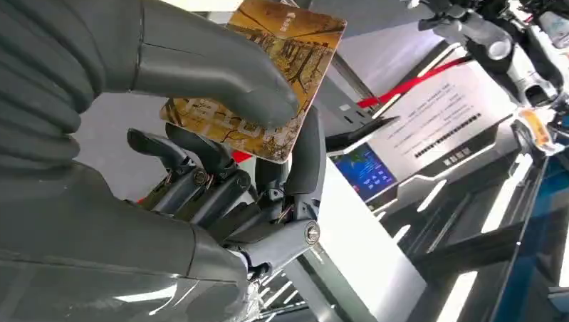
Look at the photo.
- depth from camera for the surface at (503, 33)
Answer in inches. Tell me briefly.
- The z-distance from the camera to the surface at (503, 33) is 55.5 inches.
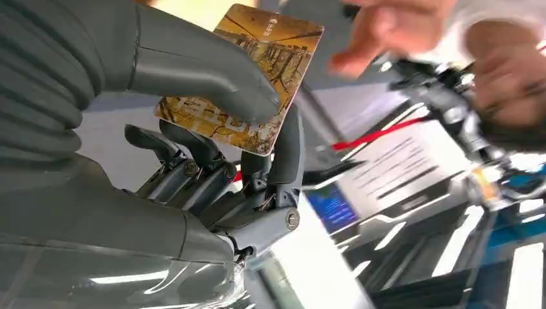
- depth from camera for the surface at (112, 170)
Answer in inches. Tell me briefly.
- The z-distance from the camera to the surface at (112, 170) is 90.8 inches.
